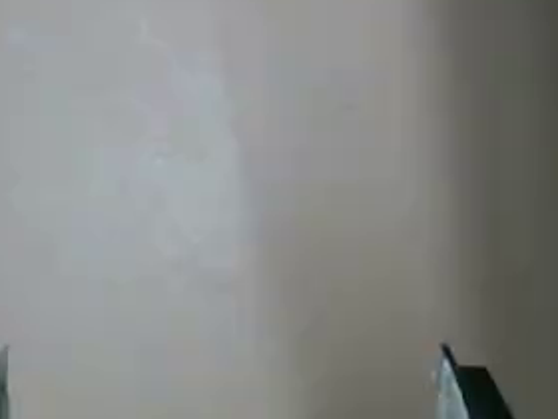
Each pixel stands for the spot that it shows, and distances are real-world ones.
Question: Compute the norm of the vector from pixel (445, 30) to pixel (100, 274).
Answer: 30.6 centimetres

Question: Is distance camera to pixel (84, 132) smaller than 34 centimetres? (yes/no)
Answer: no

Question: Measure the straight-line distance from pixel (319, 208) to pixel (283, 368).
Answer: 13.4 centimetres

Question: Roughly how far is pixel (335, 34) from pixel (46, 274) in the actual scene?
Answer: 28.0 centimetres

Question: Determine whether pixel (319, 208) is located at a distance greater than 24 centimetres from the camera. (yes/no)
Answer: yes

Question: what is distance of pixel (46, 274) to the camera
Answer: 58.8 centimetres

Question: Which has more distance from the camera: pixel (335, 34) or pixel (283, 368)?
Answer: pixel (283, 368)

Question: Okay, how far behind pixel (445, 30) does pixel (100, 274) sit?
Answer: 7.7 centimetres

